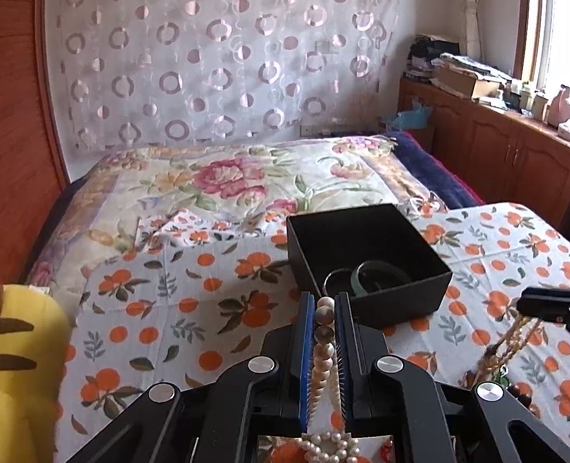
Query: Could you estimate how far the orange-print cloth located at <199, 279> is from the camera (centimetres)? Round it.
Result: 35cm
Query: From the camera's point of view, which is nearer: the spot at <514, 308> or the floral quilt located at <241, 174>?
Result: the spot at <514, 308>
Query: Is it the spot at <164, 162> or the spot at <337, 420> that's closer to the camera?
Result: the spot at <337, 420>
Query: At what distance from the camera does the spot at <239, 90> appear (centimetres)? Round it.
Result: 192cm
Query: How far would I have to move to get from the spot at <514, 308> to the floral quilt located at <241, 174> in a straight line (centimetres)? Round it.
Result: 102cm
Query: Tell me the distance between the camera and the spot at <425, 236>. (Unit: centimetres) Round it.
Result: 40cm
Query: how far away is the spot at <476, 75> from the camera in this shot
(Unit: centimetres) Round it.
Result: 138cm
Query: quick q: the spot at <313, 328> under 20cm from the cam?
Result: yes
